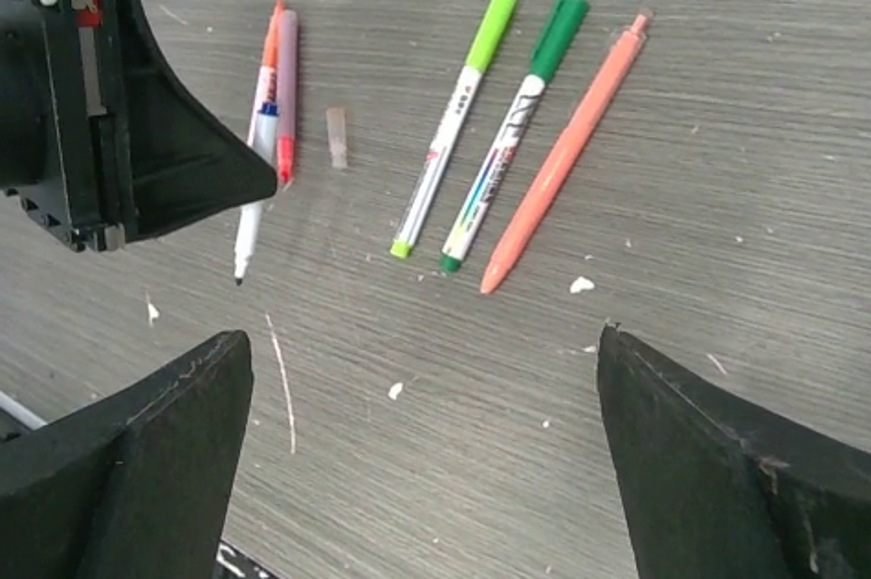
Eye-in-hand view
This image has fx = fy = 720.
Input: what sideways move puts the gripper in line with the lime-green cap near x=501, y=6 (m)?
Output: right by 0.037
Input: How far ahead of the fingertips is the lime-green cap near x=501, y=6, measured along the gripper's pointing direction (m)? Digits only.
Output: 0.235
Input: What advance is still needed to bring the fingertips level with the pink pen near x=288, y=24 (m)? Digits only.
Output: 0.297
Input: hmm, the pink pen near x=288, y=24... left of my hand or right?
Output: left
